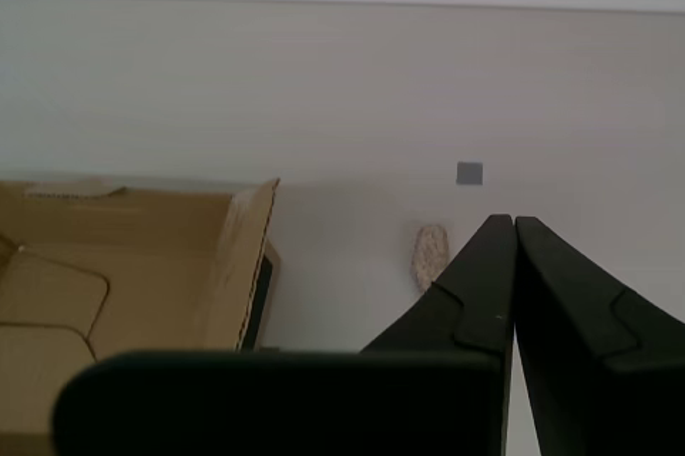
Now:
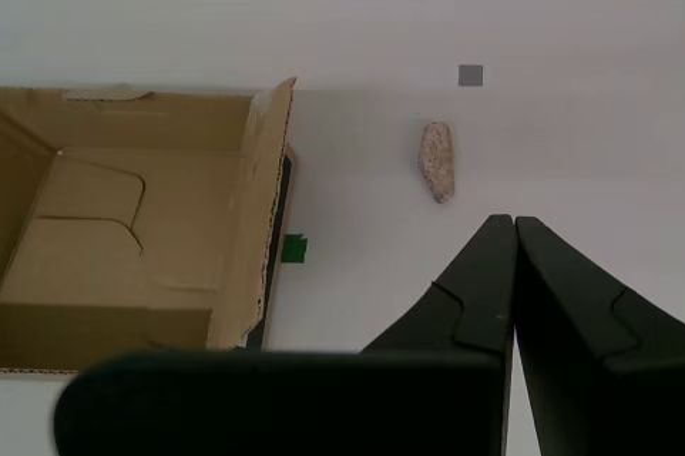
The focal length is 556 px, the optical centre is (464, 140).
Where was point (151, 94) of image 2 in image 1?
[124, 190]
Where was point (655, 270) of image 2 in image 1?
hidden
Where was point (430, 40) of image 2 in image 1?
[427, 134]
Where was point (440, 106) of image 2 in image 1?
[435, 204]
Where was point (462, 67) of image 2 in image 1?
[460, 165]
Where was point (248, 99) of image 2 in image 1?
[228, 197]
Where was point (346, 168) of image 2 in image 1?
[330, 272]
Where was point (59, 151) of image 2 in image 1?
[20, 247]
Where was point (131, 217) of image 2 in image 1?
[89, 325]
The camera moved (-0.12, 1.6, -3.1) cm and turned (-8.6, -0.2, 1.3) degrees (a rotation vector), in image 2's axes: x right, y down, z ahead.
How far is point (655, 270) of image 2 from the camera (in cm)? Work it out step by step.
In image 1: hidden, so can't triangulate
Estimated depth ≈ 47.2 cm
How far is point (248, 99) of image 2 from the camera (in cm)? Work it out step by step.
In image 1: (228, 197)
Lens distortion: small
With the camera's turn undone = (228, 197) rotated by (8.6, 0.2, -1.3) degrees = (232, 119)
Parallax in y = 119 − 99 = 20 px
Pixels from centre = 119 − 140 = -21 px
Depth = (focal length × move down − pixels from centre × move ahead) / parallax = (556 × 1.6 − (-21) × (-3.1)) / 20 = (889.6 − 65.1) / 20 = 824.5 / 20 = 41.2 cm
